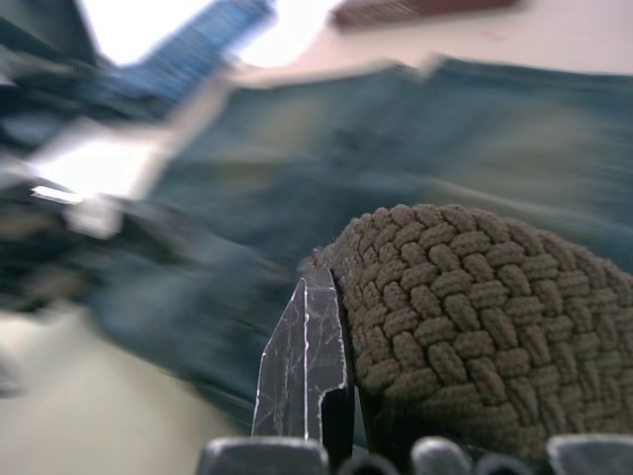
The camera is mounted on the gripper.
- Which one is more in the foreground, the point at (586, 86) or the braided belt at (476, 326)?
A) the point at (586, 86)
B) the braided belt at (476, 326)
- B
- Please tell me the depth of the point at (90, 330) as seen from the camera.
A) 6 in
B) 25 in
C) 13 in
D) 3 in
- C
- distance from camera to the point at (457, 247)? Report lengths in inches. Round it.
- 3 in.
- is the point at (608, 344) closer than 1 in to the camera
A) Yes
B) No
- B
